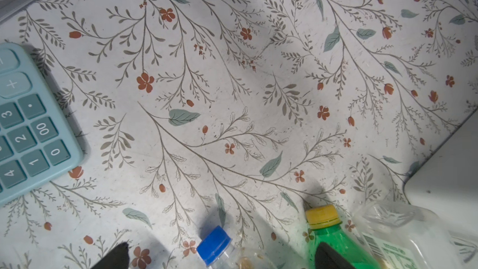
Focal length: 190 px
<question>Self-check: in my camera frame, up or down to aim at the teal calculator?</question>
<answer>up</answer>
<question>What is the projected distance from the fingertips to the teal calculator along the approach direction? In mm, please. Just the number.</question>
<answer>79</answer>
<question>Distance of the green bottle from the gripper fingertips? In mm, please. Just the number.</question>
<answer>140</answer>
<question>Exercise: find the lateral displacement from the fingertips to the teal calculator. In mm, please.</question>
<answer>167 left</answer>
